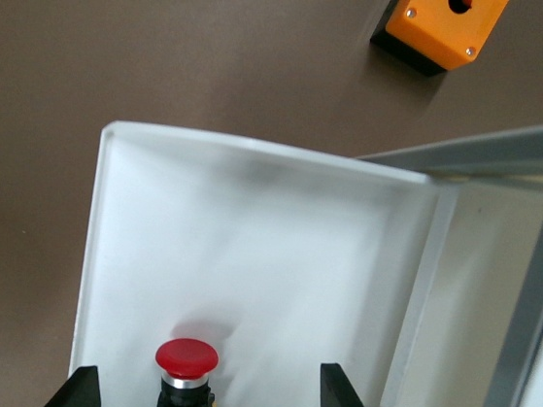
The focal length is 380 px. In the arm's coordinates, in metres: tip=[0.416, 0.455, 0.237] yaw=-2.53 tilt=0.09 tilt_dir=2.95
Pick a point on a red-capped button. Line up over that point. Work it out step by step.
Red-capped button: pixel (187, 358)
Going straight down, the gripper lands at: (208, 301)
Gap right in the picture ≈ -0.013 m
Gap up in the picture ≈ -0.025 m
Picture right, in the arm's axes = (cos(yaw), sin(yaw)) = (cos(-2.53), sin(-2.53)) = (-0.819, -0.574)
Picture up, in the arm's axes = (-sin(yaw), cos(yaw)) = (0.574, -0.819)
Move = gap right × picture right + gap up × picture up = -0.013 × (-0.819, -0.574) + (-0.025) × (0.574, -0.819) = (-0.004, 0.028) m
Target = tip + move = (0.416, 0.455) + (-0.004, 0.028) = (0.412, 0.483) m
Length of the move = √((-0.004)² + 0.028²) = 0.028 m
Already lined up (within 0.02 m)? 0.028 ≥ 0.02, so no
